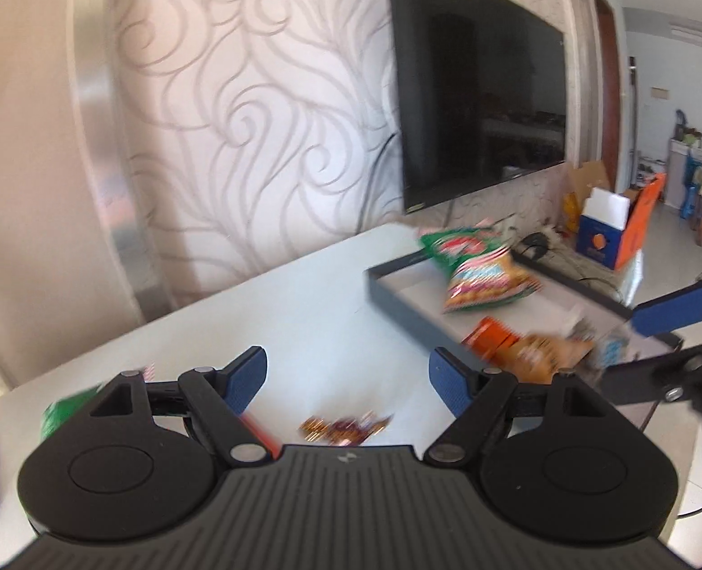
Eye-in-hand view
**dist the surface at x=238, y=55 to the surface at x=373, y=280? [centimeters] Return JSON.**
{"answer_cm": 41.1}

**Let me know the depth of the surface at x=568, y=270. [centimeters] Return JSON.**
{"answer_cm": 105.4}

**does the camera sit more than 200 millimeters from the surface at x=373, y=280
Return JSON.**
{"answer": true}

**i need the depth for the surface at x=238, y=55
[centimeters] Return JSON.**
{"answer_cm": 41.6}

